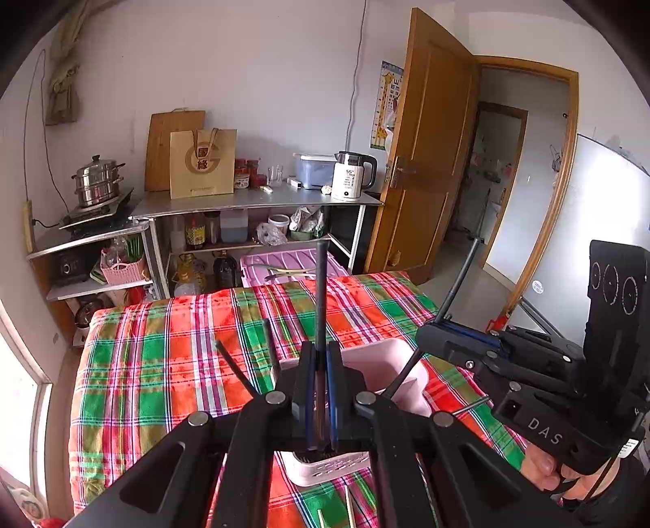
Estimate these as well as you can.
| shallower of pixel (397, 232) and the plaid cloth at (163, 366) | plaid cloth at (163, 366) |
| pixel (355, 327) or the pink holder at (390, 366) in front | pink holder at (390, 366) |
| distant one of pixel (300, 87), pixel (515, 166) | pixel (515, 166) |
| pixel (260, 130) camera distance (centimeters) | 119.4 |
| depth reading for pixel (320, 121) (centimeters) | 129.6 |
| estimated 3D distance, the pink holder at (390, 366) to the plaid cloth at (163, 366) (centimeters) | 34.3 |
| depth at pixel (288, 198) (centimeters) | 112.7 |
